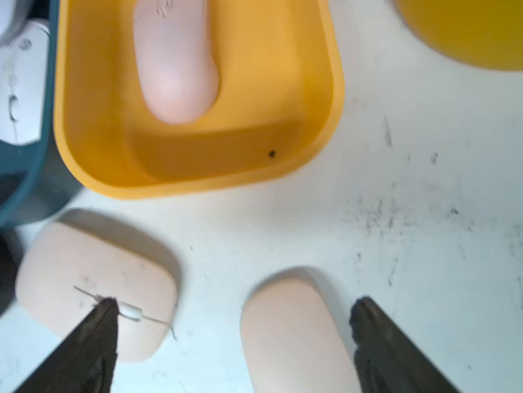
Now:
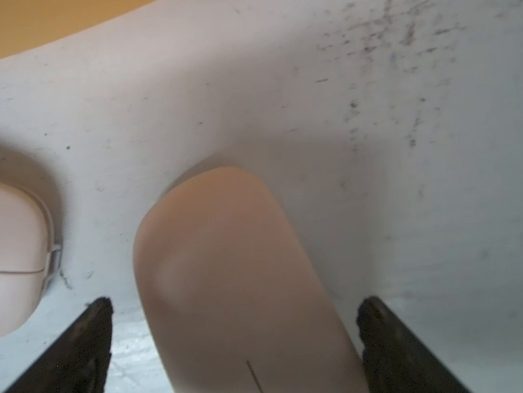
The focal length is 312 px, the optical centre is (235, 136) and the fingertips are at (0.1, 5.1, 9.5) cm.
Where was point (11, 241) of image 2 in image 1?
[161, 301]
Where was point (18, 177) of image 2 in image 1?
[164, 262]
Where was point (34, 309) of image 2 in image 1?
[157, 348]
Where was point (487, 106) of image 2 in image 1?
[430, 270]
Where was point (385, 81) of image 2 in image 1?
[376, 245]
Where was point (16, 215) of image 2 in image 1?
[166, 285]
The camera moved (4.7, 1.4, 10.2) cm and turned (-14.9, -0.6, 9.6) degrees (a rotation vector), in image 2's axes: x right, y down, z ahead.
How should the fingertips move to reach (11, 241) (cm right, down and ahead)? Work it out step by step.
Match in image 1: (161, 301)
Lens distortion: small
Without the rotation = (161, 301) rotated by (14.9, 0.6, -9.6) degrees = (191, 216)
Shift in x = 191 - 11 = 180 px
Pixels from centre = 191 - 235 = -44 px
Depth = (focal length × move right - pixels from centre × move ahead) / shift = (312 × 4.7 - (-44) × 10.2) / 180 = (1466.4 - (-448.8)) / 180 = 1915.2 / 180 = 10.6 cm
Right of the camera ≈ -7.6 cm
Down from the camera ≈ 3.4 cm
Offset = (right, down, depth) - fingertips = (-7.6, 3.4, 10.6) - (0.1, 5.1, 9.5) = (-7.7, -1.7, 1.1) cm
If I closed now, would that point be between the fingertips? no
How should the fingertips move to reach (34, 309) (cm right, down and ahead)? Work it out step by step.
Match in image 1: (157, 348)
Lens distortion: small
Without the rotation = (157, 348) rotated by (14.9, 0.6, -9.6) degrees = (196, 253)
Shift in x = 196 - 34 = 162 px
Pixels from centre = 196 - 235 = -39 px
Depth = (focal length × move right - pixels from centre × move ahead) / shift = (312 × 4.7 - (-39) × 10.2) / 162 = (1466.4 - (-397.8)) / 162 = 1864.2 / 162 = 11.5 cm
Right of the camera ≈ -7.5 cm
Down from the camera ≈ 6.0 cm
Offset = (right, down, depth) - fingertips = (-7.5, 6.0, 11.5) - (0.1, 5.1, 9.5) = (-7.6, 0.9, 2.0) cm
If I closed now, would that point be between the fingertips? no
